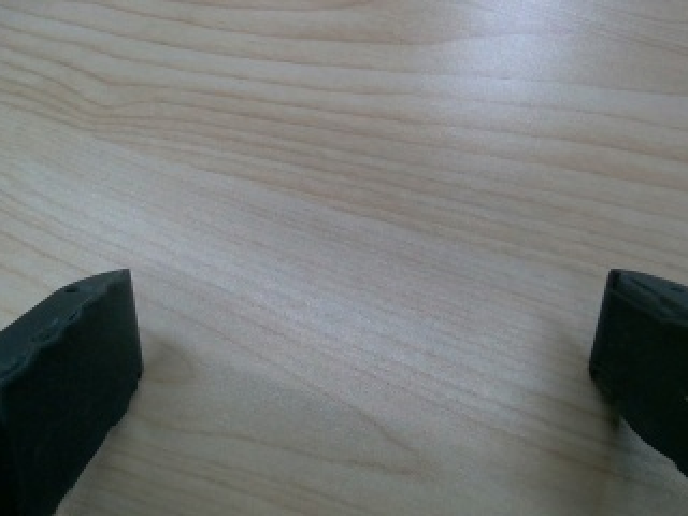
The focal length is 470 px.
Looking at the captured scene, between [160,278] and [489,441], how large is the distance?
0.258ft

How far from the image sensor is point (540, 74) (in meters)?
0.137

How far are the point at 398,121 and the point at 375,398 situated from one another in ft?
0.242

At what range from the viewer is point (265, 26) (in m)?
0.143

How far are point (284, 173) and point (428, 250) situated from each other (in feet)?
0.135

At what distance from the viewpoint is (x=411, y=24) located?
14.5 centimetres

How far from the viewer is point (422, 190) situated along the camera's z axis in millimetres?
118

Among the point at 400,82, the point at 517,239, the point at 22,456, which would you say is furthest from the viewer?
the point at 400,82

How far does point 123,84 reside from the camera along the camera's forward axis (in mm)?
130

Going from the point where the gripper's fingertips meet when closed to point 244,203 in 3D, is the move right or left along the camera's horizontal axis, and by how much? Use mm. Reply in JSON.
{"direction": "left", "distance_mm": 29}

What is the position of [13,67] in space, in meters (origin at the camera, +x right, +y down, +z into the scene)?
(-0.097, -0.056, 0.132)

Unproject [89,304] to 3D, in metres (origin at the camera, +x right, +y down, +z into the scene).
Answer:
(-0.039, 0.007, 0.070)

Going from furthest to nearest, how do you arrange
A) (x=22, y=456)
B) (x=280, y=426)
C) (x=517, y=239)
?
(x=517, y=239), (x=280, y=426), (x=22, y=456)

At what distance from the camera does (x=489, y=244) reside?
113mm

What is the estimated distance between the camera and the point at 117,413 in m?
0.082

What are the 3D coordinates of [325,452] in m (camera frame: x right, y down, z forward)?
(-0.004, 0.038, 0.091)

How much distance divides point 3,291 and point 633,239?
0.148m

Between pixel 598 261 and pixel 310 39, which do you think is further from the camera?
pixel 310 39

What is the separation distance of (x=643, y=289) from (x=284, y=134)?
0.088m

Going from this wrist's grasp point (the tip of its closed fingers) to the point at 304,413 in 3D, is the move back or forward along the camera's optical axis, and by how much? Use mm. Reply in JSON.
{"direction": "back", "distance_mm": 18}

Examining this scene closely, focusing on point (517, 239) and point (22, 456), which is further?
point (517, 239)

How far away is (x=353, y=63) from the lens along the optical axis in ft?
0.448

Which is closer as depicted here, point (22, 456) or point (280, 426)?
point (22, 456)

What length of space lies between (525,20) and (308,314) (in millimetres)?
116

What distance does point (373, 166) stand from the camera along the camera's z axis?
0.121 meters

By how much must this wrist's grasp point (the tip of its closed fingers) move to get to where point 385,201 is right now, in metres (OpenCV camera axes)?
(0.006, -0.023, 0.004)

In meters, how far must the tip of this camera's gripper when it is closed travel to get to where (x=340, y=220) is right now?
0.018
